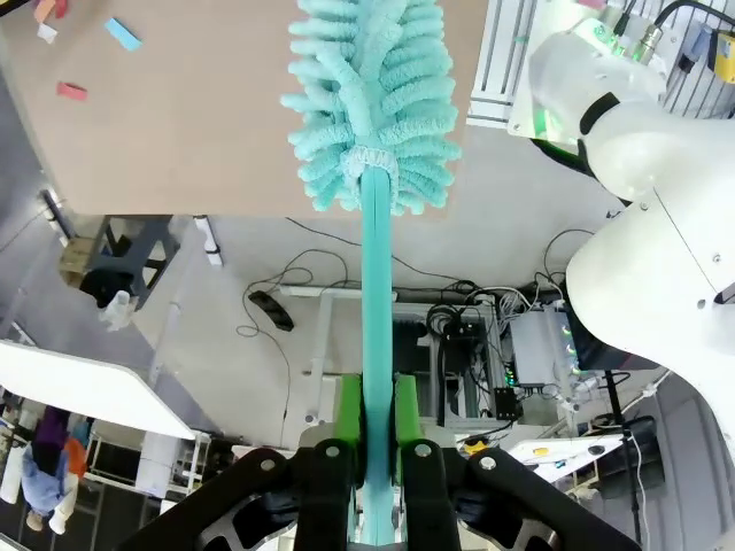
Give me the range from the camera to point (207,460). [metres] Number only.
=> 4.34
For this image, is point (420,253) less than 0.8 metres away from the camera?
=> nope
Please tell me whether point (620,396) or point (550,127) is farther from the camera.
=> point (620,396)
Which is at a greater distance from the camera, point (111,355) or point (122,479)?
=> point (122,479)
